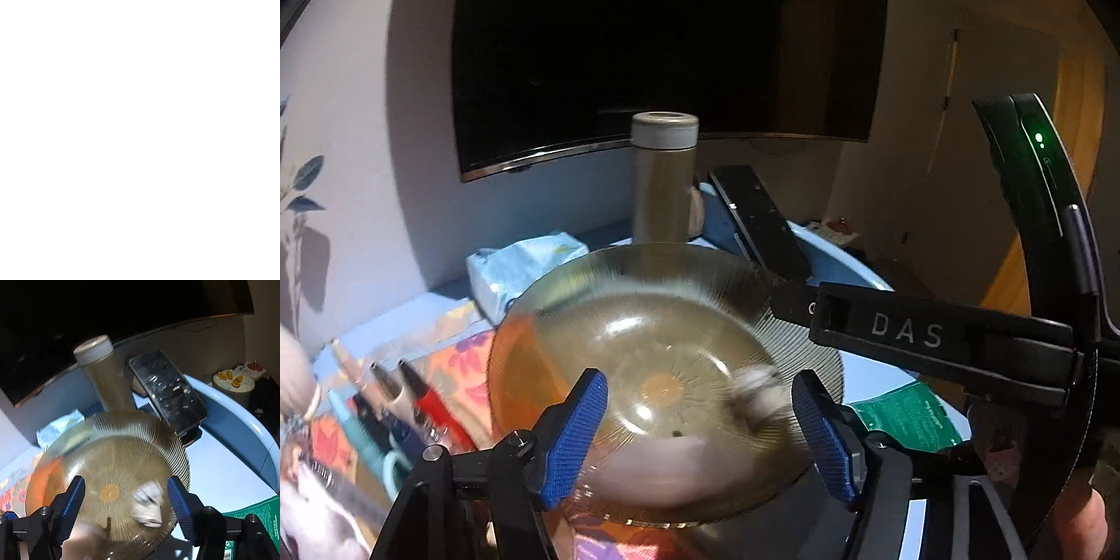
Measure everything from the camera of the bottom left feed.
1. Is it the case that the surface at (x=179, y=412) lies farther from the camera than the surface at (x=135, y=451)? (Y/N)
N.
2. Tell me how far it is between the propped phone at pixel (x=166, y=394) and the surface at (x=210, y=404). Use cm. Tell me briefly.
Estimated: 7.9 centimeters.
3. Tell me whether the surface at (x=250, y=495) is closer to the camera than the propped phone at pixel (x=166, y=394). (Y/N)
Y.
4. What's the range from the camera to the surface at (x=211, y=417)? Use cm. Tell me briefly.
27.5 centimeters from the camera.
